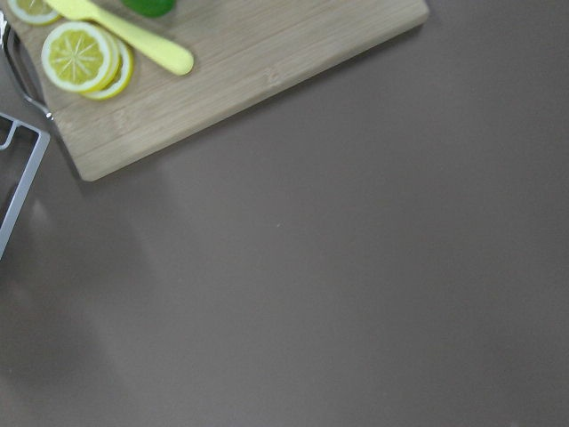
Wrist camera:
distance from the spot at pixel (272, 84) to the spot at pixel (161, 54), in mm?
94 mm

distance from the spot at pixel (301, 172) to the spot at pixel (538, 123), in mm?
206 mm

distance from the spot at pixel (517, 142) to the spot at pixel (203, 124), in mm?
269 mm

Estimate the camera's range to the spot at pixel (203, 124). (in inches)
13.8 in

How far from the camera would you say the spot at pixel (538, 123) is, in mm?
353 mm

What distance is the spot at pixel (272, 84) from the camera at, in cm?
34.6 cm

